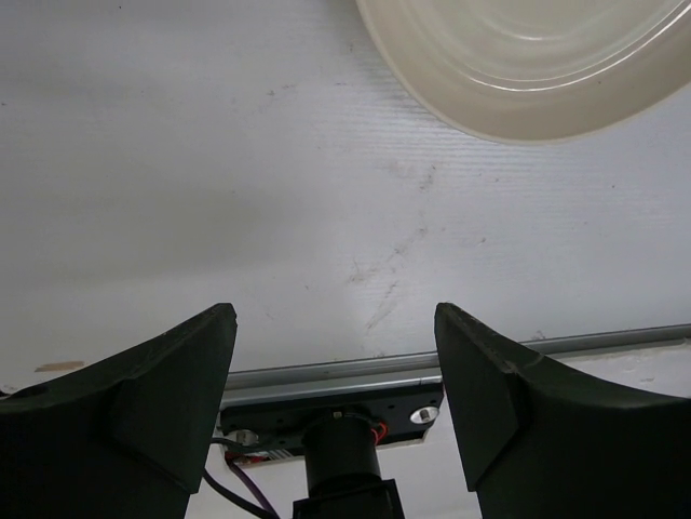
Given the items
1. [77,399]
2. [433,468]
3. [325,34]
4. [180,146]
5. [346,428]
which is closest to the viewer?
[77,399]

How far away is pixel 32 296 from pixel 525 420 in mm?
273

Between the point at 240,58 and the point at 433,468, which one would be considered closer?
the point at 240,58

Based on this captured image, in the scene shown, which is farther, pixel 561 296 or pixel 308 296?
pixel 561 296

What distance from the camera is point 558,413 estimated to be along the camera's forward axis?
0.06 meters

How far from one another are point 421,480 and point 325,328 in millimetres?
342

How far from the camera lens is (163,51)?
0.17 meters

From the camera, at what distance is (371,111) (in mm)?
202

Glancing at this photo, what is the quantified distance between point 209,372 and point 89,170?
0.14 m

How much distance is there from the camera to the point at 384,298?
0.29m

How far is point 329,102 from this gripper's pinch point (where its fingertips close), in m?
0.10

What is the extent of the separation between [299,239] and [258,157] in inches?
2.23

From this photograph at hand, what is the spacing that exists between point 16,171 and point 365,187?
167 mm

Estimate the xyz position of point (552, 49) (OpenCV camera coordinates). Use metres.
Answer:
(0.093, -0.098, 0.190)

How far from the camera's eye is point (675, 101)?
0.23m

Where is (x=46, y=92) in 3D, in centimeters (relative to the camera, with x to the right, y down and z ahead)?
(-12.5, -7.2, 17.4)

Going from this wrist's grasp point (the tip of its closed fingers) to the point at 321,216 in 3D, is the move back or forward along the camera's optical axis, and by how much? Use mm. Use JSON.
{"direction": "forward", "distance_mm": 90}

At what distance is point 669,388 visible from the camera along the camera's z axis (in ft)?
1.54

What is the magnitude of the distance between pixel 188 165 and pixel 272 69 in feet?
0.20

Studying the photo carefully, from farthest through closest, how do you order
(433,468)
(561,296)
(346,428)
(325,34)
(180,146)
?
(433,468) → (346,428) → (561,296) → (180,146) → (325,34)

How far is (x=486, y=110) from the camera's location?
19.6 centimetres

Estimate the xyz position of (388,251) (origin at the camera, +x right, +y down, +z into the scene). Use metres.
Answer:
(0.025, -0.009, 0.265)

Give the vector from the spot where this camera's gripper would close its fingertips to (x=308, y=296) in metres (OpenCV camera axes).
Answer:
(-0.021, 0.004, 0.131)

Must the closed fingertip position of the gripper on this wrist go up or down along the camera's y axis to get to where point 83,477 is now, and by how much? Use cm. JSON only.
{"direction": "down", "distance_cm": 1.7}

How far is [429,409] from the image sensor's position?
401 mm

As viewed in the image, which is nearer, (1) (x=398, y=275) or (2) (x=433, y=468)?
(1) (x=398, y=275)

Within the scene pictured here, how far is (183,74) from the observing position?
0.18 metres
